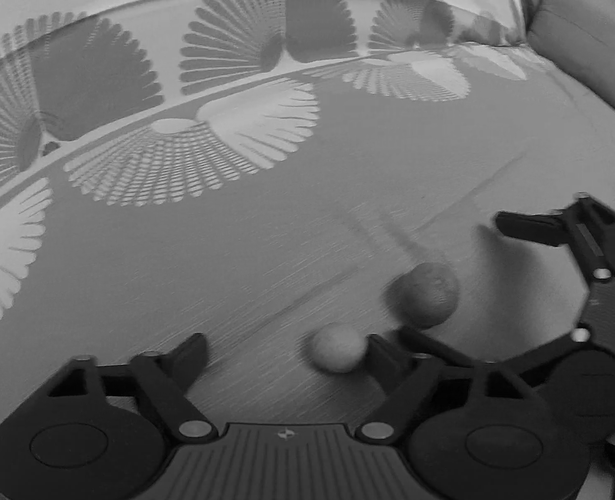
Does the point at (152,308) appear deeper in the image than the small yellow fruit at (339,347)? yes
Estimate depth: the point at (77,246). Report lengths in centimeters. 19.0 cm
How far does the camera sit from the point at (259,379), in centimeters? 14.4 cm
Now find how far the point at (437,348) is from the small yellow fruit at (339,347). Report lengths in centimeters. 4.5 cm
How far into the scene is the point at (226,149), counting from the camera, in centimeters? 25.2 cm
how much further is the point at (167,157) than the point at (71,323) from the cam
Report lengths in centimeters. 9.2 cm
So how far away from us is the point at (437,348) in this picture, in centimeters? 11.8 cm
